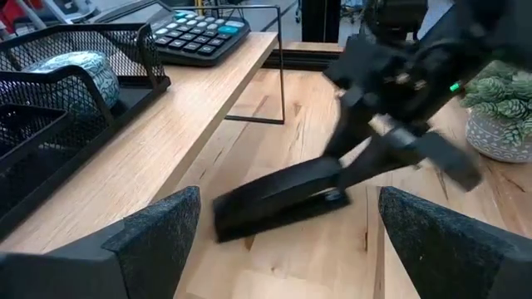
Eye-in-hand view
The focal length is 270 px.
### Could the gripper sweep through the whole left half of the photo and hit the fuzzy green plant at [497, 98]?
no

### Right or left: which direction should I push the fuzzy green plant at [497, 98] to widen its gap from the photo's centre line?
right

